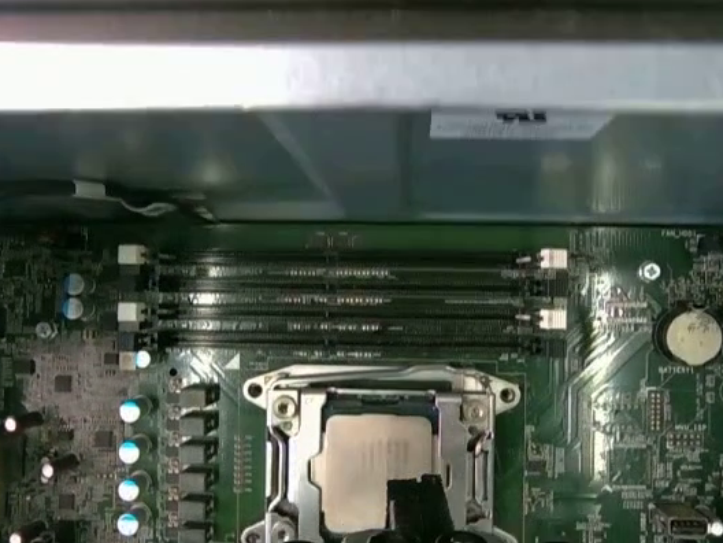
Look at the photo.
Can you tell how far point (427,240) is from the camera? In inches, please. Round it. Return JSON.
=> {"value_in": 8}
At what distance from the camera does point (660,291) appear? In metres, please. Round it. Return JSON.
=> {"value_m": 0.20}
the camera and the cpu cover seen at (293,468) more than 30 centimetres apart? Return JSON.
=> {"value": false}
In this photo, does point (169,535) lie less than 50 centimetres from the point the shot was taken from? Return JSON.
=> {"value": true}
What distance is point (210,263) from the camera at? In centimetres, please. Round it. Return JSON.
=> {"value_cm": 21}
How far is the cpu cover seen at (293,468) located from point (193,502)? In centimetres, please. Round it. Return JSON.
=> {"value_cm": 4}
